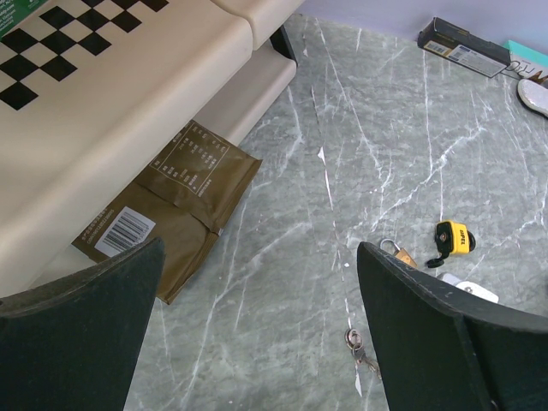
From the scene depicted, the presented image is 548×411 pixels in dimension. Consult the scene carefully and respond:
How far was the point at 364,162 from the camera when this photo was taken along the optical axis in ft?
1.671

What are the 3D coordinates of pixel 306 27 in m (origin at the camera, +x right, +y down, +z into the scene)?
(0.060, -0.315, 0.582)

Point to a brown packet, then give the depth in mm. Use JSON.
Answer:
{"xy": [171, 206], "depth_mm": 340}

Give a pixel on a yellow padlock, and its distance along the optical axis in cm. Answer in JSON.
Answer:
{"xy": [450, 239], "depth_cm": 47.2}

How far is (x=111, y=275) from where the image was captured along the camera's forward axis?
0.102m

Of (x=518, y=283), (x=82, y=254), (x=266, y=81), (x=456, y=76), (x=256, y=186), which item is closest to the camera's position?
(x=82, y=254)

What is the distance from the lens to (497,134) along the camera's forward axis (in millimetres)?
641

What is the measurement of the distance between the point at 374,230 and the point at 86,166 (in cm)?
39.4

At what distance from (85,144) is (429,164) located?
529 millimetres

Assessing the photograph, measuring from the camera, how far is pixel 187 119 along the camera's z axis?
0.194 meters

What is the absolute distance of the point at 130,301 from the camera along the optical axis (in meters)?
0.115

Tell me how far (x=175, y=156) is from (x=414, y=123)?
42.1 centimetres

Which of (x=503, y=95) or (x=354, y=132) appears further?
(x=503, y=95)

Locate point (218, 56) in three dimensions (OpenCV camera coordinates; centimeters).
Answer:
(-3.2, -9.0, 19.8)

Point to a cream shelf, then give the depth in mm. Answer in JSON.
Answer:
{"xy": [129, 86], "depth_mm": 172}

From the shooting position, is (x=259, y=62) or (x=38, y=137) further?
(x=259, y=62)

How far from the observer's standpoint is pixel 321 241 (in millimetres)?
436

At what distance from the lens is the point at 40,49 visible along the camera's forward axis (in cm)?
16.7

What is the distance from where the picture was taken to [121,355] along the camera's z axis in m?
0.109

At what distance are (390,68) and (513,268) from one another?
39.9 centimetres
